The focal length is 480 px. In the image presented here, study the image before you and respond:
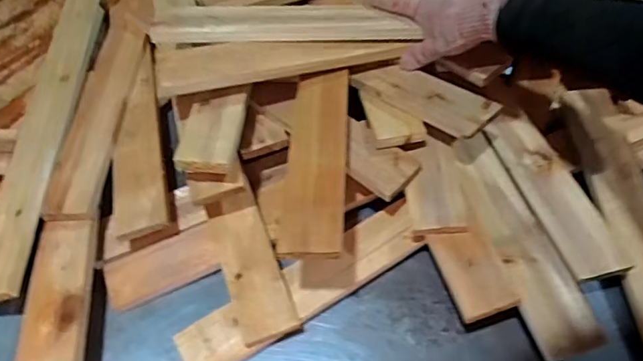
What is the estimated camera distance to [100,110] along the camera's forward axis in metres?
0.63

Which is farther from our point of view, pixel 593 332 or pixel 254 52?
pixel 254 52

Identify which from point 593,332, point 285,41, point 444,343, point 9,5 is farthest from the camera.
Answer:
point 9,5

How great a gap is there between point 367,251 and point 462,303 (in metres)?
0.12

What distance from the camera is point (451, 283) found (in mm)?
484

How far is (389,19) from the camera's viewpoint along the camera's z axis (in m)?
0.56

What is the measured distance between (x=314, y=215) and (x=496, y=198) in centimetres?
22.0

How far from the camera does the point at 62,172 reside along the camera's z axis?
567 mm

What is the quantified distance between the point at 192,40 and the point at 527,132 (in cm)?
41.3

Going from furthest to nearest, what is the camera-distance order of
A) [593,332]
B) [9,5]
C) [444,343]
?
[9,5], [444,343], [593,332]

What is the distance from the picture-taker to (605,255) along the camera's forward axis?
1.587 feet

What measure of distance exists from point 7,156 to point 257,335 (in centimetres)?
39.0

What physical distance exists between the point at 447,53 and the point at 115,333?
0.48m

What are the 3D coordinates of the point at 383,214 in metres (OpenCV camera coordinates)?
(0.072, 0.039, 0.558)

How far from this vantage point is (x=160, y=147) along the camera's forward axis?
1.947 feet

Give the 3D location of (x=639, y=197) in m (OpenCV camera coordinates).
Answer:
(0.354, 0.019, 0.537)

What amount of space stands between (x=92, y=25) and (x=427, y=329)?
62.7 cm

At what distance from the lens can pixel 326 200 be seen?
1.491 feet

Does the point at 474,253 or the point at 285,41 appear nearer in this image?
the point at 474,253

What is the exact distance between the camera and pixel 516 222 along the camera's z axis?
517 mm

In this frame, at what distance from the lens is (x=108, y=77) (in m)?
0.67

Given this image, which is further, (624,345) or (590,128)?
(590,128)

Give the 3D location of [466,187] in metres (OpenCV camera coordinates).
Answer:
(0.163, 0.008, 0.539)
